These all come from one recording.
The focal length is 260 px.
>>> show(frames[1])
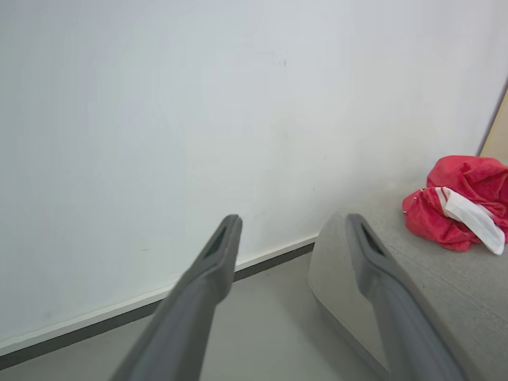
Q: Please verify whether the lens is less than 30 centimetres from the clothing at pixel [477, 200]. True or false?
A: False
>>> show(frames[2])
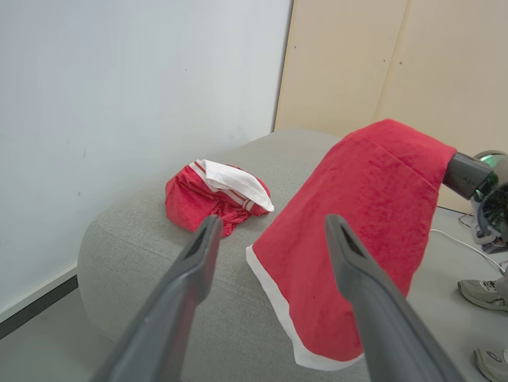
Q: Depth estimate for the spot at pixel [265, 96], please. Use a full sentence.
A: The camera depth at the spot at pixel [265, 96] is 145 centimetres.
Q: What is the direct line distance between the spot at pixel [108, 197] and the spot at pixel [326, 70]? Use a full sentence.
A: The estimated distance from the spot at pixel [326, 70] to the spot at pixel [108, 197] is 111 centimetres.
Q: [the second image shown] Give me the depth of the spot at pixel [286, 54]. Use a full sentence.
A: Seen from the camera, the spot at pixel [286, 54] lies at a depth of 132 centimetres.
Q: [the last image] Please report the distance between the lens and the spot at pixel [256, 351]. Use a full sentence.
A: The spot at pixel [256, 351] is at a depth of 33 centimetres.
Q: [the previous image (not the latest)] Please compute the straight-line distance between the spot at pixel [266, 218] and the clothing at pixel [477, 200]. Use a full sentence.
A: The real-world distance between the spot at pixel [266, 218] and the clothing at pixel [477, 200] is approximately 49 centimetres.
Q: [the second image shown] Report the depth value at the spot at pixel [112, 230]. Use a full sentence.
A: Seen from the camera, the spot at pixel [112, 230] lies at a depth of 44 centimetres.
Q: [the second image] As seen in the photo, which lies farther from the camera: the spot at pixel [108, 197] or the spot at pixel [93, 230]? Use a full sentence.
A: Between the spot at pixel [93, 230] and the spot at pixel [108, 197], the one that lies farther from the camera is the spot at pixel [108, 197].
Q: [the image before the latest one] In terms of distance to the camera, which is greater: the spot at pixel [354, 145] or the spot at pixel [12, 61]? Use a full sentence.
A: Of the spot at pixel [354, 145] and the spot at pixel [12, 61], the camera is farther from the spot at pixel [354, 145].
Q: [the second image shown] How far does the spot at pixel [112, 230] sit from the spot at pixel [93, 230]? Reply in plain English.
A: Straight-line distance, the spot at pixel [93, 230] to the spot at pixel [112, 230]: 4 centimetres.
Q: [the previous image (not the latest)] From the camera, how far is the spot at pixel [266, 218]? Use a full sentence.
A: The spot at pixel [266, 218] appears at a camera distance of 72 centimetres.
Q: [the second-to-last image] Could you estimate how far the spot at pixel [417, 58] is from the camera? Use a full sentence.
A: The distance from the camera to the spot at pixel [417, 58] is 74 centimetres.
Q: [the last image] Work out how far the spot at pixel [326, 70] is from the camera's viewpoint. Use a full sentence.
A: The camera depth at the spot at pixel [326, 70] is 126 centimetres.
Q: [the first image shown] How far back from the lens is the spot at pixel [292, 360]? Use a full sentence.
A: The distance from the camera to the spot at pixel [292, 360] is 57 centimetres.
